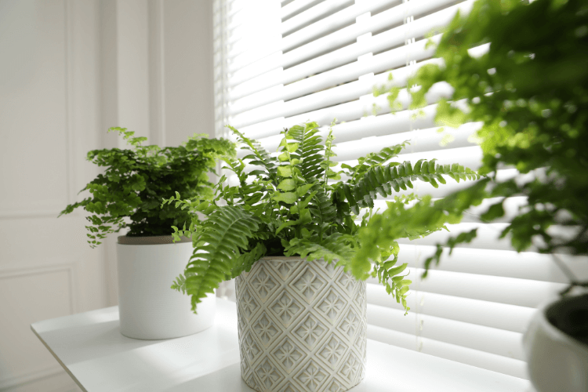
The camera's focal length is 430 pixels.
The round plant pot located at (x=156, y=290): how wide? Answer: Approximately 13.5 centimetres.
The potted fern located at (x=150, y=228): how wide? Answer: Approximately 23.5 centimetres.
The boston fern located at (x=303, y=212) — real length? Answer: 33.3 centimetres.
